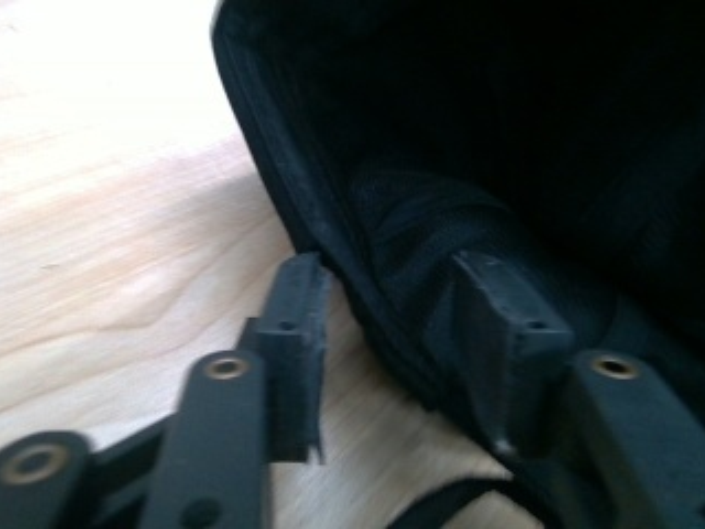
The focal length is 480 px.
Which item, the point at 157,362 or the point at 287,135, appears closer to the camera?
the point at 287,135

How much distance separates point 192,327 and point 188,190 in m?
0.050

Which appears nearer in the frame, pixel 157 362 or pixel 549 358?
pixel 549 358

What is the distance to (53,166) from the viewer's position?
0.490 ft

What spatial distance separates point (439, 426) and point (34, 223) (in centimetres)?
13.0

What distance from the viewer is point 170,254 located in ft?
0.465

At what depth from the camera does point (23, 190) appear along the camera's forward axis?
14.2 centimetres

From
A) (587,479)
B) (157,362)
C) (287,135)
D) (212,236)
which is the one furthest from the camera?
(212,236)

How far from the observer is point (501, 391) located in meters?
0.077

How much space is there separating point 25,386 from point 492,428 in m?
0.107

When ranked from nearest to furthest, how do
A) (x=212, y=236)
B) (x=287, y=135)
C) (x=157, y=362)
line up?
(x=287, y=135) < (x=157, y=362) < (x=212, y=236)

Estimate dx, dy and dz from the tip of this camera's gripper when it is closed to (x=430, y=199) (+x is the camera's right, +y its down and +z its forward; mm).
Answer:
(17, -27, 29)

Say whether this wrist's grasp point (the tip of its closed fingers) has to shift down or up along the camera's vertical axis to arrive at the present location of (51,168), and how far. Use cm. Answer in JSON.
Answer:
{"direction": "up", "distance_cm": 3.8}

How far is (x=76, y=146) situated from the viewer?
15.6cm

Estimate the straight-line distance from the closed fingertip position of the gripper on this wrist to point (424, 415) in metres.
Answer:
0.040

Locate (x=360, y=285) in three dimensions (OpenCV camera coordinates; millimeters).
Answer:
(2, 5, 105)

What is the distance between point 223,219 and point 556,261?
101mm

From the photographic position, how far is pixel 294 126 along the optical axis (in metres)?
0.104

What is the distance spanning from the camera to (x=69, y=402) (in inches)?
4.46

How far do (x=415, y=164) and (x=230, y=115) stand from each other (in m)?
0.076

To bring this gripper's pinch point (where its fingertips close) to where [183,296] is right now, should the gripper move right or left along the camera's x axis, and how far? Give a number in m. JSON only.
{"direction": "left", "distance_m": 0.055}

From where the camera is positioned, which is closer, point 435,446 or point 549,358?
point 549,358

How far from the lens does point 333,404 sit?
0.127 metres

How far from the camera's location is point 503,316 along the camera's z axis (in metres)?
0.077

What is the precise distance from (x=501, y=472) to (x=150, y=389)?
0.287ft

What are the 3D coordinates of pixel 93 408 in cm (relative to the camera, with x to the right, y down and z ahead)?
(-6.3, 3.5, 11.4)

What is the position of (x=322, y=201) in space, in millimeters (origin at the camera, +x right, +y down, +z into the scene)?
(-7, -14, 104)
